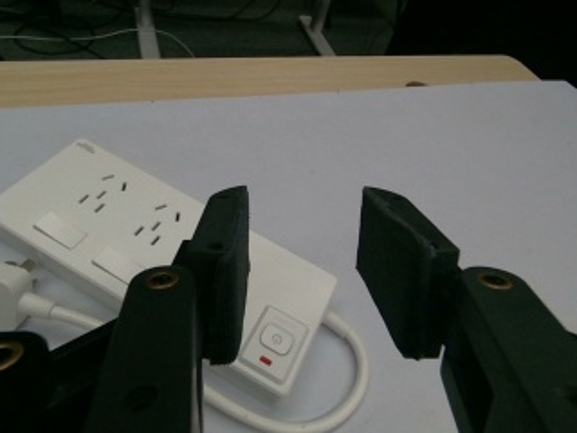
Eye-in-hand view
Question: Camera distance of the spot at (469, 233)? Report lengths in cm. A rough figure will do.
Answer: 34 cm

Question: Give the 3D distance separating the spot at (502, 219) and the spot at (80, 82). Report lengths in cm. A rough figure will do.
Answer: 43 cm

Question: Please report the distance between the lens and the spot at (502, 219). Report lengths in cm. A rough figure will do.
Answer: 36 cm

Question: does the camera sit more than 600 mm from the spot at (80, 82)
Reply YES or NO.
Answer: NO

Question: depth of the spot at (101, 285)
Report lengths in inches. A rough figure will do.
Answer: 9 in

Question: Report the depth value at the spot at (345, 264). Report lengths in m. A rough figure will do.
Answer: 0.29 m

